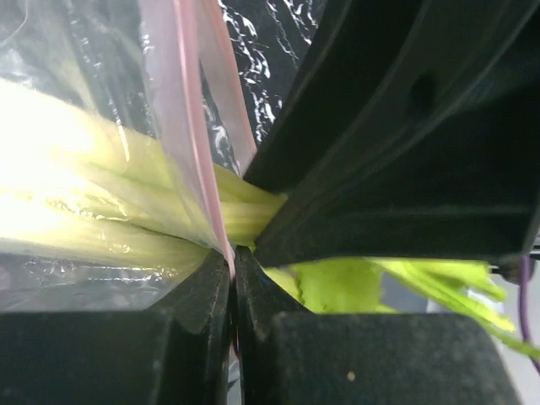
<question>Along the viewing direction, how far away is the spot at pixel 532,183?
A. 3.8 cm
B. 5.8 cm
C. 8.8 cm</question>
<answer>C</answer>
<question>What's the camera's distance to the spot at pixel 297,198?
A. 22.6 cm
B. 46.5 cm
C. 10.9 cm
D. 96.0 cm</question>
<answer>C</answer>
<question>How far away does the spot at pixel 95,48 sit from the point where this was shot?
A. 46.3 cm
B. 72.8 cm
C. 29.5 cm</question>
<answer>C</answer>
